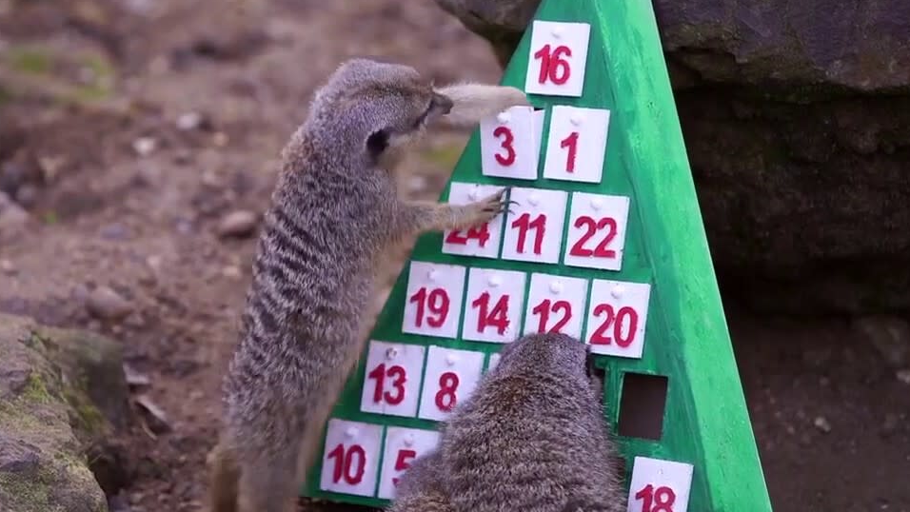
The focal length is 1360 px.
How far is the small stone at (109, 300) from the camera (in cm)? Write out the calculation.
Opposite edges: (85, 304), (132, 304)
Physical size ≈ 16.4 cm
Apparent size = 132 − 85 = 47 px
Distance from the camera = focal length × physical size ÷ apparent size = 1360 × 16.4 ÷ 47 = 474.6 cm
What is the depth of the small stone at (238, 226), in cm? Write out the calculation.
Opposite edges: (218, 224), (259, 224)
Physical size ≈ 16.2 cm
Apparent size = 259 − 218 = 41 px
Distance from the camera = focal length × physical size ÷ apparent size = 1360 × 16.2 ÷ 41 = 537.4 cm
